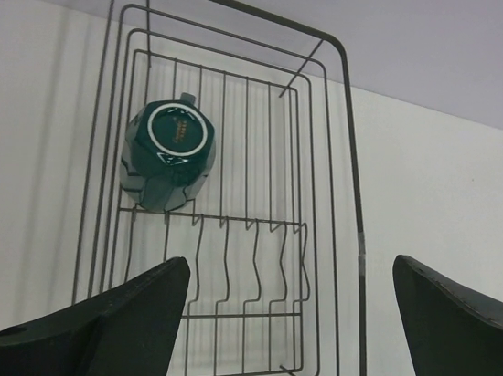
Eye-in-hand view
Looking at the image, how far left or right of the fingertips is the dish rack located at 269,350? A rough figure will do. 22 millimeters left
Could you work out how far sideways the hand needs to shift to line up with the teal mug located at 167,159? A rough figure will do. 98 millimeters left
Report the depth value at the teal mug located at 167,159. A rough figure will do. ~285 millimeters
